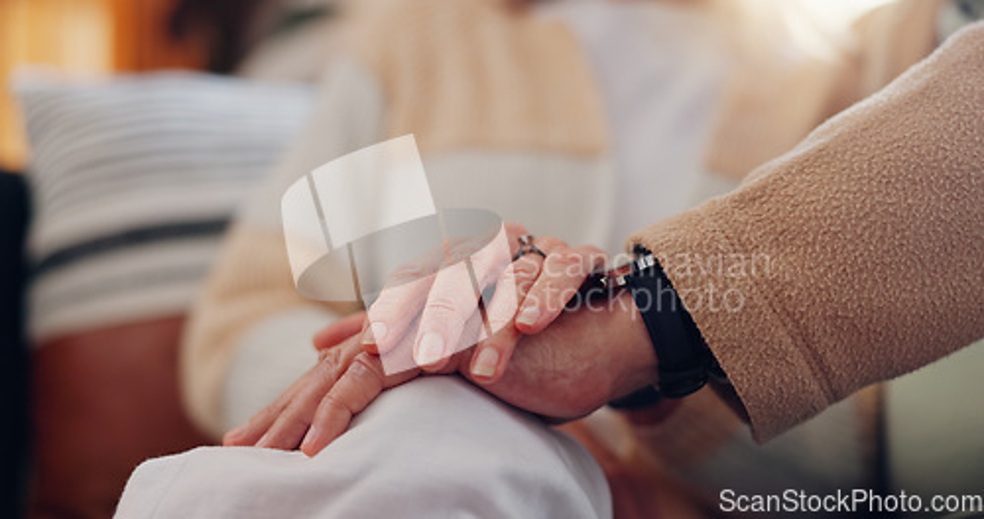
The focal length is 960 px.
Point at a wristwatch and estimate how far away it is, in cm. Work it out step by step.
Pixel: (660, 327)
Opposite edges: (628, 262), (689, 394)
Span in pixels = √((689 − 628)² + (394 − 262)²) = 145 px
Physical span ≈ 5.7 cm
Distance = focal length × physical span ÷ span in pixels = 960 × 5.7 ÷ 145 = 37.7 cm
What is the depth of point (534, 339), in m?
0.370
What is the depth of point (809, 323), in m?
0.359
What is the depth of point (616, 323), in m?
0.381
